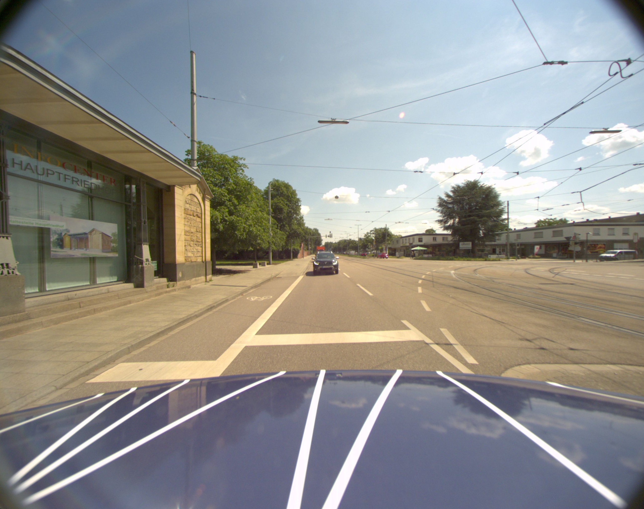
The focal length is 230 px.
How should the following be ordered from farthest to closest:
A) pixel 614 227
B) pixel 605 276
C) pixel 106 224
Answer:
pixel 614 227 → pixel 605 276 → pixel 106 224

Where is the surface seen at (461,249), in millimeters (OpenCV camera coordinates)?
(32945, -1727, 53933)

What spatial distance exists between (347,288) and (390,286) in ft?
6.65

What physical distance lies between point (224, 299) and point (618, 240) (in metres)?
72.5

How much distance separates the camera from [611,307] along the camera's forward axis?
6.53 meters

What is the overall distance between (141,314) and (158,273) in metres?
3.27

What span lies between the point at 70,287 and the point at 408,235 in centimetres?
7604

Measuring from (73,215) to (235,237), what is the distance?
440 inches

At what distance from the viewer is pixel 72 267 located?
5.93 meters

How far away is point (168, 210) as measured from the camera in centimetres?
887

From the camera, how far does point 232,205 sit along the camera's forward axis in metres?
15.1

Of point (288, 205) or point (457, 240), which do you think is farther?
point (457, 240)

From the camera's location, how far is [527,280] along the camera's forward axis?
1264cm

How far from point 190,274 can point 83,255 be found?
4128mm

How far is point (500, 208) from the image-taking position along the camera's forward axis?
5071cm

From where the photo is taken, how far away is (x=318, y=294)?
8993mm

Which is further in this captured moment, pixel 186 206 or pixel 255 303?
pixel 186 206

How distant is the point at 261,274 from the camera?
1716 cm

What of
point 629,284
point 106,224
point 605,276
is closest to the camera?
point 106,224

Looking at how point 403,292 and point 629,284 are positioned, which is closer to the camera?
point 403,292

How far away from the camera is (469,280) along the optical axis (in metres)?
12.8

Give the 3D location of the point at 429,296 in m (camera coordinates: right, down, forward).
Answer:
(3.90, 1.44, 8.32)

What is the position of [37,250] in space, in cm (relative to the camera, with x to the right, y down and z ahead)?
(-655, -15, 519)
